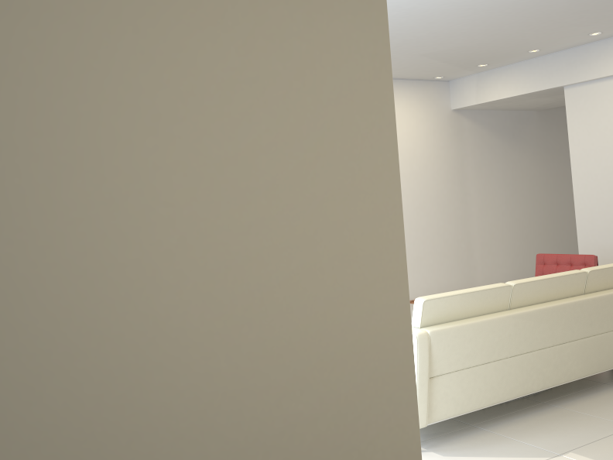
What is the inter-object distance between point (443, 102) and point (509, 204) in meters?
1.98

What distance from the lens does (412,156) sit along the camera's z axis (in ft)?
31.6

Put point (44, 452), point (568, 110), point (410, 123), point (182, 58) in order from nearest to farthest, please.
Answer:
point (44, 452) → point (182, 58) → point (568, 110) → point (410, 123)

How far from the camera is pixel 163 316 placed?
5.64 ft

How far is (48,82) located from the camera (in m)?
1.57

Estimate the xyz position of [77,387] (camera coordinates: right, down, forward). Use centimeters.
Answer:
(-53, 36, 161)

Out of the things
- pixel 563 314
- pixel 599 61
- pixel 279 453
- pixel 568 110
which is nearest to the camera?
pixel 279 453

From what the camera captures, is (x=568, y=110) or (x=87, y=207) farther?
(x=568, y=110)

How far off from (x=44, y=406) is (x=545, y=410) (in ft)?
13.4

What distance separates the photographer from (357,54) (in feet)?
6.64

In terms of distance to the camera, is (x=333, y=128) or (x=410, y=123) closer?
(x=333, y=128)

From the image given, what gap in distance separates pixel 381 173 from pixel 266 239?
44cm

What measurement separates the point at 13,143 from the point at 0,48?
0.22 m

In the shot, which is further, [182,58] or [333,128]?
[333,128]

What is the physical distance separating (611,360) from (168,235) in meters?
4.44

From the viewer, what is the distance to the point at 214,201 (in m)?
1.79

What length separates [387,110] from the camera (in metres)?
2.08

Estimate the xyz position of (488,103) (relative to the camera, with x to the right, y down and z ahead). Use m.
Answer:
(2.58, -1.79, 9.56)

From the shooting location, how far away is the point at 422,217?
9705 millimetres

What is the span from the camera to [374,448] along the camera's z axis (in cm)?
205

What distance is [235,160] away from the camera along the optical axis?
1.82 metres

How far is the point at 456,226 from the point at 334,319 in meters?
8.34

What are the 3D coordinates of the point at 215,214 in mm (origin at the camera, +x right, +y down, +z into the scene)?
(-237, -42, 1789)
